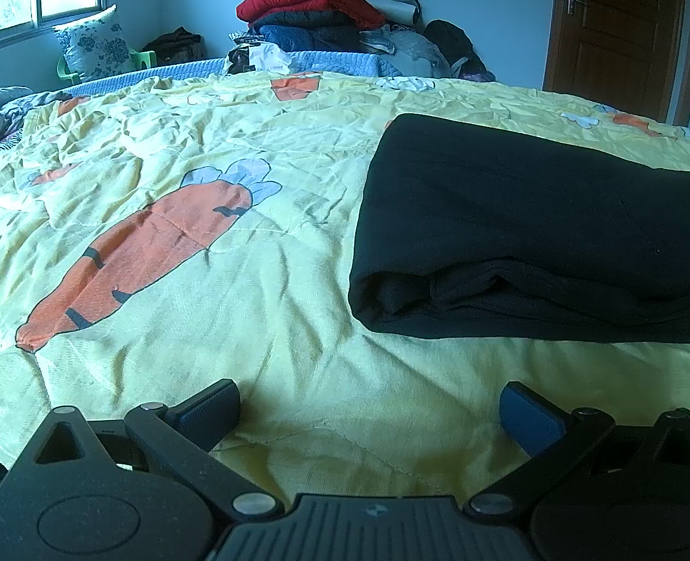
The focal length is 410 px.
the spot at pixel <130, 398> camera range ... 140 mm
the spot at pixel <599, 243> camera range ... 180 mm
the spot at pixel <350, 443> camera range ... 129 mm
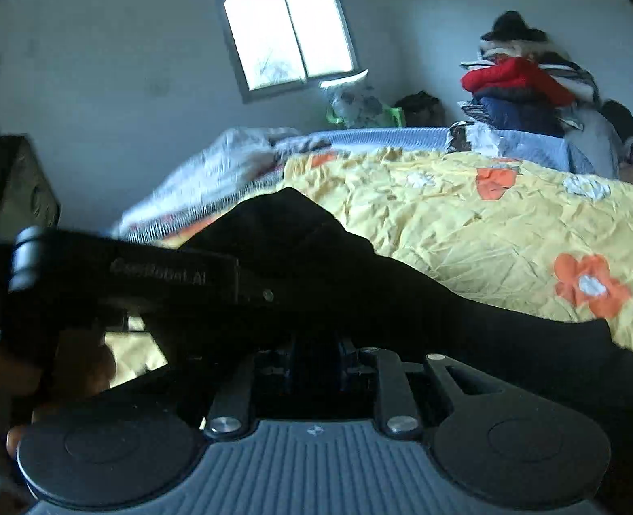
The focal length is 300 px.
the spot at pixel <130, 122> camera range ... 1532 mm
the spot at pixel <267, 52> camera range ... 1793 mm
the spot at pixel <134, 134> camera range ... 1566 mm
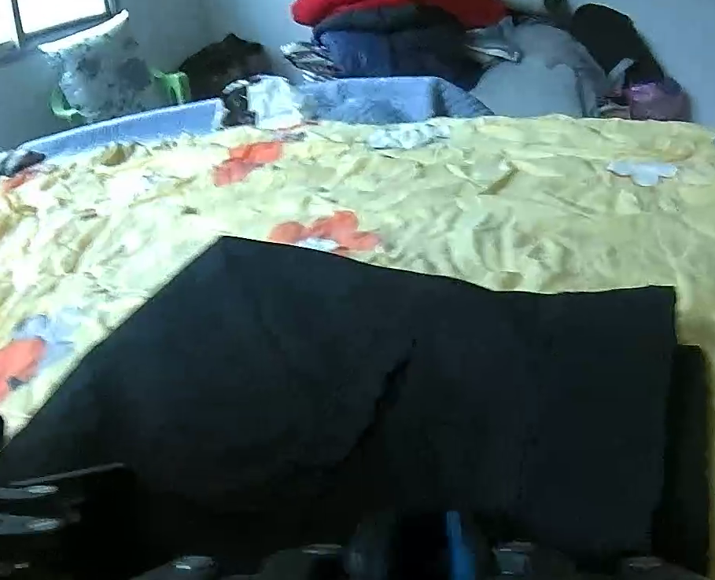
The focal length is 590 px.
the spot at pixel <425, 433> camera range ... 188 mm
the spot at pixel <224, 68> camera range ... 2431 mm
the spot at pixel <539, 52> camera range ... 1719 mm
